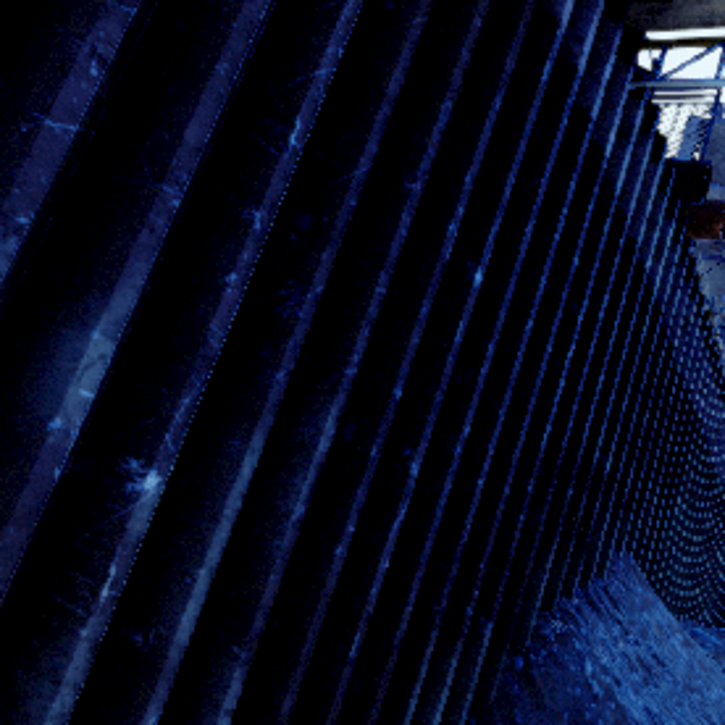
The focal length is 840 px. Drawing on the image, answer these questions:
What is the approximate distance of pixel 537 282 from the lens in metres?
6.29

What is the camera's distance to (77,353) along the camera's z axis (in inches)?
115

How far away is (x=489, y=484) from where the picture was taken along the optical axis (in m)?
6.26

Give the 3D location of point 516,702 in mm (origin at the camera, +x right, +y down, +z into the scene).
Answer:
(1277, 2815, 6837)

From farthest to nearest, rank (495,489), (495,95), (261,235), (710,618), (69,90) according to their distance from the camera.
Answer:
(710,618)
(495,489)
(495,95)
(261,235)
(69,90)

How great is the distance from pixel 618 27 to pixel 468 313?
3239mm

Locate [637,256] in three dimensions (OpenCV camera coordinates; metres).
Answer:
(2.75, -1.06, 8.34)

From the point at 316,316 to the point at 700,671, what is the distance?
24.5ft

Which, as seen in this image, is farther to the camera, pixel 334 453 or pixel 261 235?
pixel 334 453

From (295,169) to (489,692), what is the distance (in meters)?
4.70

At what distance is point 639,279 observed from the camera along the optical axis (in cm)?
865

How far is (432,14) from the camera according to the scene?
4.75 metres

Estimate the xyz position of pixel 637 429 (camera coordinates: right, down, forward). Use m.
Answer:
(3.16, 0.78, 9.53)

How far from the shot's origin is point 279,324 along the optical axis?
12.6 feet

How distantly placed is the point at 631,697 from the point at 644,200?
4775mm

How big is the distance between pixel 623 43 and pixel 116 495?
620 cm

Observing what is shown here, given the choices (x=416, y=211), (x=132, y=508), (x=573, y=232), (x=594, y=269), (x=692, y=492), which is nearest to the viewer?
(x=132, y=508)

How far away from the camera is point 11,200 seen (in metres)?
2.61

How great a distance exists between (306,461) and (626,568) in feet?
22.0

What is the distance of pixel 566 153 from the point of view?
258 inches

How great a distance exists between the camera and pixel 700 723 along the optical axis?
814 centimetres

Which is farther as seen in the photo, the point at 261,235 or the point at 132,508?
the point at 261,235

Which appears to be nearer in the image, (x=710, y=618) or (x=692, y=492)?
(x=692, y=492)
